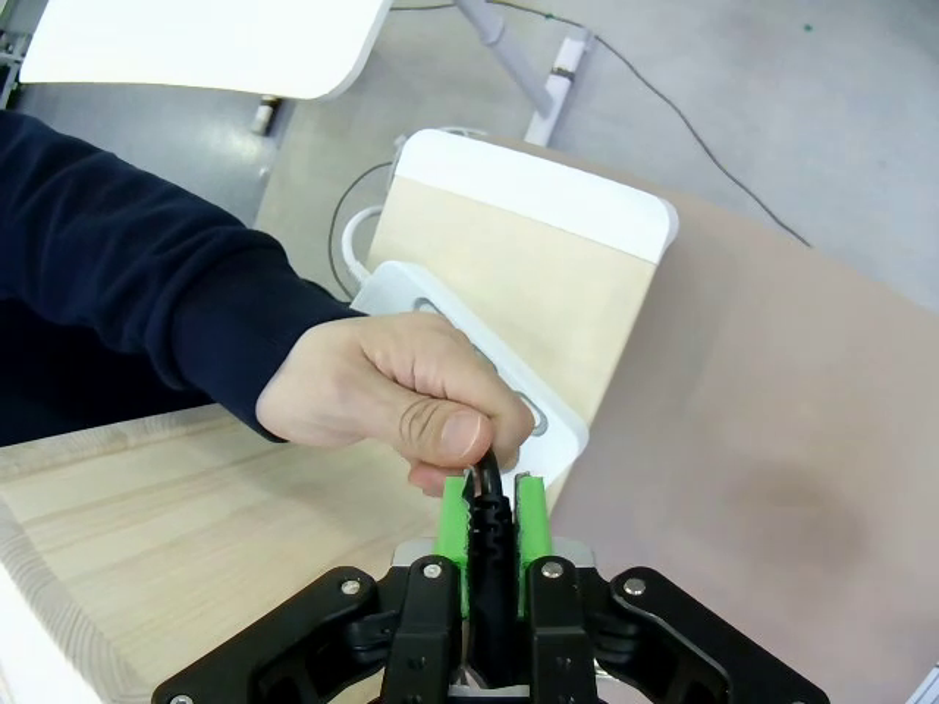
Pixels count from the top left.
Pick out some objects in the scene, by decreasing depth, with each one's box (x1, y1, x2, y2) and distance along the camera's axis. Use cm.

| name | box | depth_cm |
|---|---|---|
| white table | [21, 0, 392, 100] | 48.6 |
| white power strip | [352, 261, 588, 500] | 30.9 |

